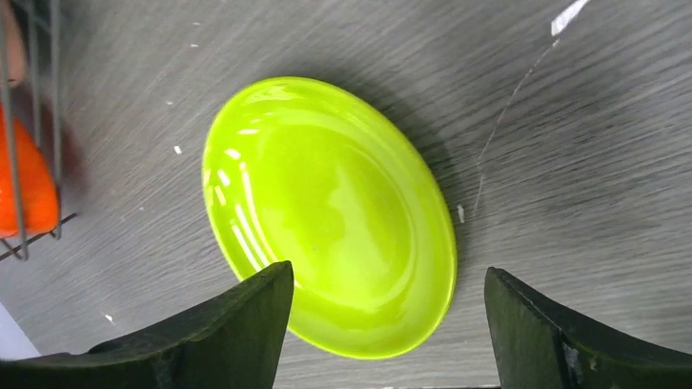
How much lateral travel brings the tool tip in line with the green plate @ [322, 195]? 3.3 centimetres to the left.
How far should I advance the hand so its fingertips are level with the dish rack @ [39, 26]? Around 18.7 centimetres.
is the gripper right of the dish rack @ [39, 26]
Write 1 for yes and 0 for no. 1
How far forward until the jaws are level with the green plate @ [322, 195]? Around 6.5 centimetres.
